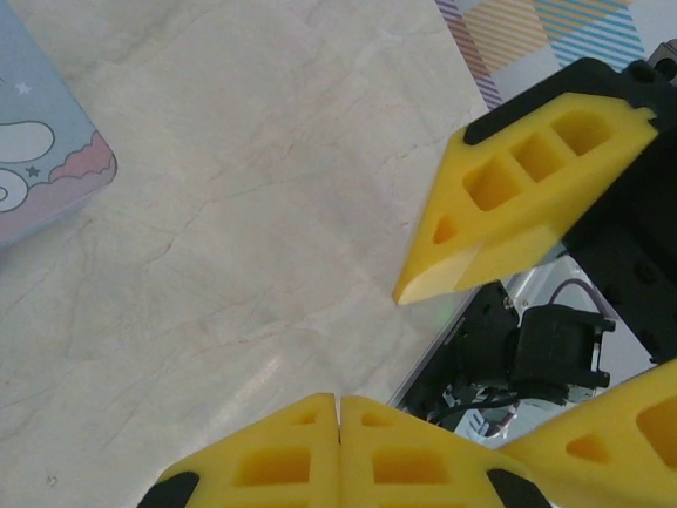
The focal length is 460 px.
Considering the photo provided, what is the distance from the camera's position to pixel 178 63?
353 millimetres

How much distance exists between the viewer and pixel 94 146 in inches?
9.54

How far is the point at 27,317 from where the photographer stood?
0.279 metres

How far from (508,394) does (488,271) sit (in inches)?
14.17

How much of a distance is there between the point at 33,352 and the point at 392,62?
1.395 ft

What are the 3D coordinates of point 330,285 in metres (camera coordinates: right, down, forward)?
(-0.007, 0.028, 0.417)

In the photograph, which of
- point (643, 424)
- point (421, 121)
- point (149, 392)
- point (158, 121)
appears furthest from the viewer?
point (421, 121)

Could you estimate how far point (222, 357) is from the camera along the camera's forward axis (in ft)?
1.146

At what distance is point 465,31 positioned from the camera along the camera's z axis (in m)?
0.620

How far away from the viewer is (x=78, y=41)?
311 millimetres

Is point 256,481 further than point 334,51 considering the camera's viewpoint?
No

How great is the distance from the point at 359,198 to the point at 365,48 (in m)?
0.163

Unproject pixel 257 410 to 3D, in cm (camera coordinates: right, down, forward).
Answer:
(-6.3, 12.2, 36.2)

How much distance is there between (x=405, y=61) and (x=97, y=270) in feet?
1.267

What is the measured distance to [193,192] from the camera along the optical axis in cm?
34.9

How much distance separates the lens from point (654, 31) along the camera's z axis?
19.48 inches

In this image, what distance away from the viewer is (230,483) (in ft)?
0.202

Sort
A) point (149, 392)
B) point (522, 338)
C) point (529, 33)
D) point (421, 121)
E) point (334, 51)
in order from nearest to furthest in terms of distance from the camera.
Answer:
1. point (149, 392)
2. point (522, 338)
3. point (334, 51)
4. point (421, 121)
5. point (529, 33)

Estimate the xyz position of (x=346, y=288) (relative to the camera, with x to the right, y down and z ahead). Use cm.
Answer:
(0.8, 3.1, 42.7)

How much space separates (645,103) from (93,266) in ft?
1.015

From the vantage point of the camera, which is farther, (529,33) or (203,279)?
(529,33)

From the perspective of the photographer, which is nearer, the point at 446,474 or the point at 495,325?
the point at 446,474
